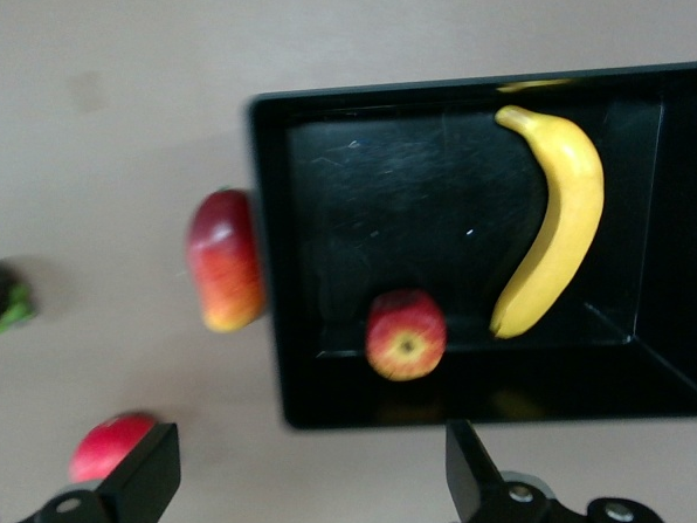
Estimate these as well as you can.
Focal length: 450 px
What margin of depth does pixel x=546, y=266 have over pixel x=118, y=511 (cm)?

25.2 cm more distance.

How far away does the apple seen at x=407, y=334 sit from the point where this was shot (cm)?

Its depth is about 35.4 cm.

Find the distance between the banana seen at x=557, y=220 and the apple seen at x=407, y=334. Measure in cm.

Approximately 14.8 cm.

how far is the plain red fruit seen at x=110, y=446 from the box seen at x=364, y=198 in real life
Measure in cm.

Close to 32.1 cm.

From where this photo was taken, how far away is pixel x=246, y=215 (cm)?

It's about 35.2 cm away.

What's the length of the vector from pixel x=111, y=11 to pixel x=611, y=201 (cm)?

Somewhere around 43.3 cm.

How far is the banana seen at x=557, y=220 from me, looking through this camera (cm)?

Roughly 35.7 cm.

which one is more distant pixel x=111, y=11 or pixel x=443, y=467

Probably pixel x=443, y=467.

